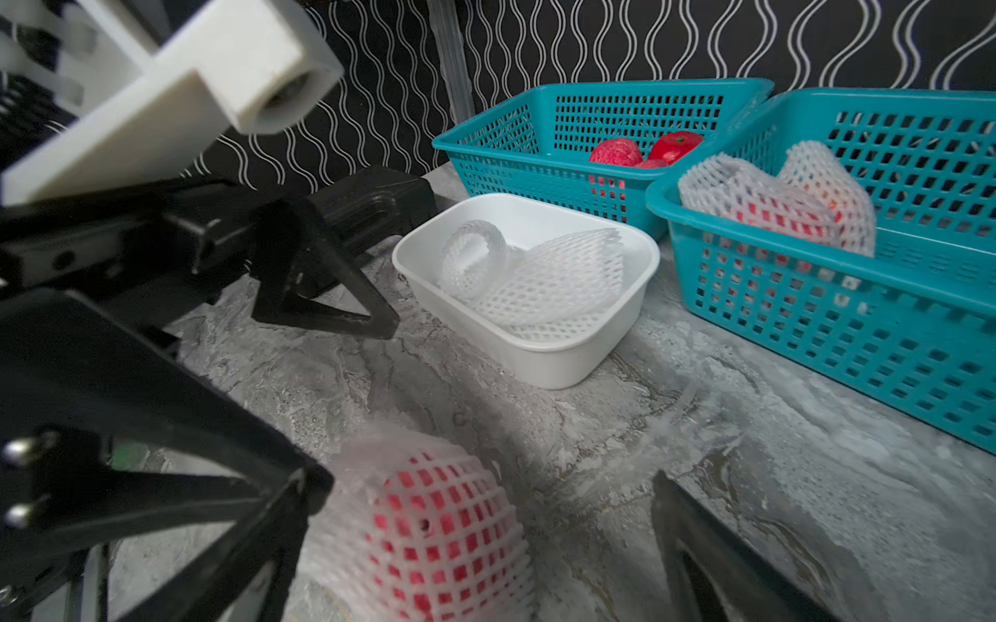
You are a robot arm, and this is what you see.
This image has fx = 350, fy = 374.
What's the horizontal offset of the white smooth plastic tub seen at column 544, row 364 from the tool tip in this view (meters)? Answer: right: 0.042 meters
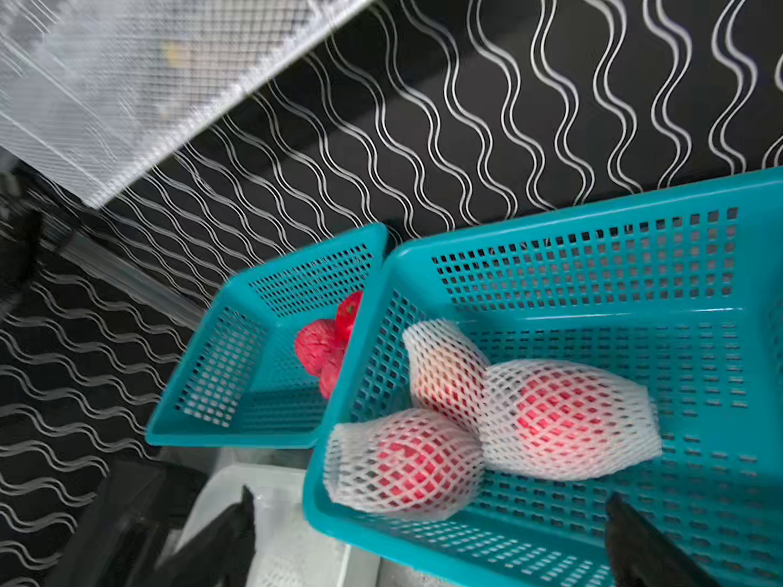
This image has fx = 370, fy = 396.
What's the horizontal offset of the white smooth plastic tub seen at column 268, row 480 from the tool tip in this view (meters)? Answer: left: 0.176 meters
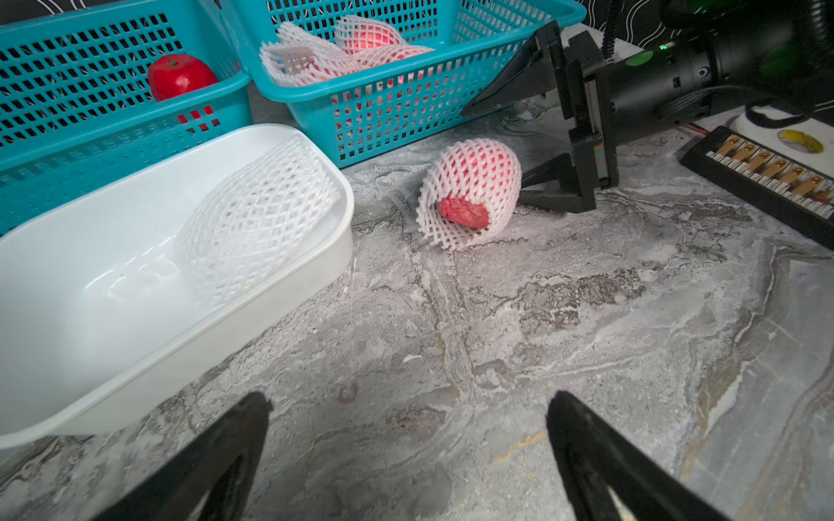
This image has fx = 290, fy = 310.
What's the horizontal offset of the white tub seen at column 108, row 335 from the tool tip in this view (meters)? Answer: left: 0.240 meters
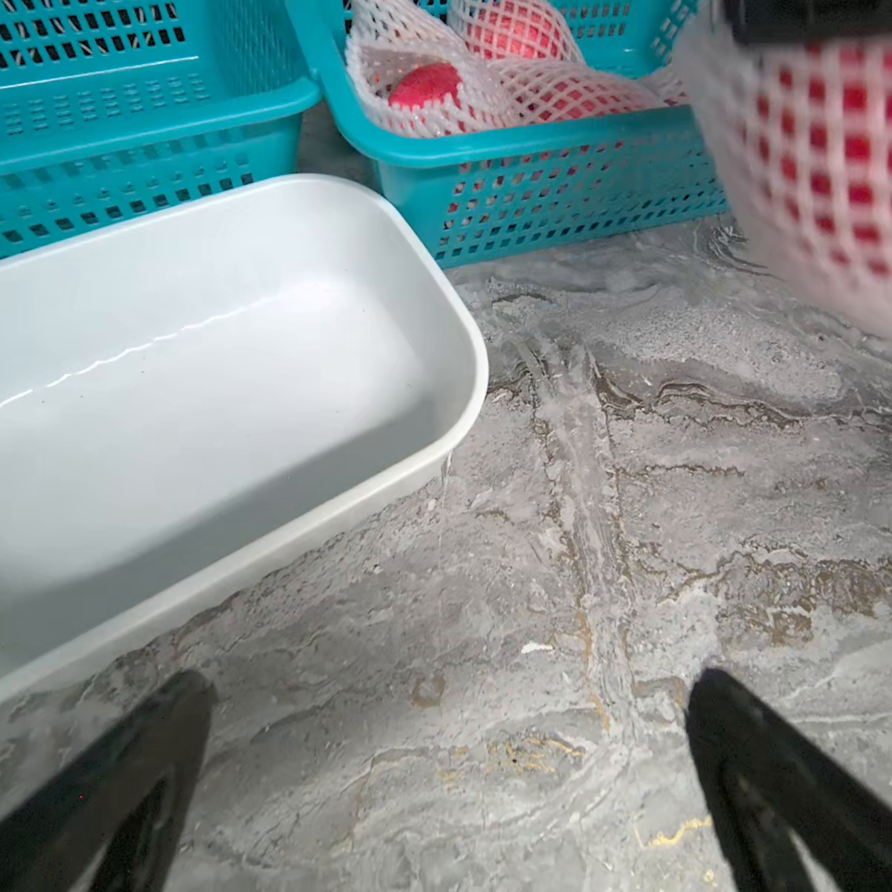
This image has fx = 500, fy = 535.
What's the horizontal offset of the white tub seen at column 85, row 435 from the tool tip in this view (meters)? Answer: left: 0.181 meters
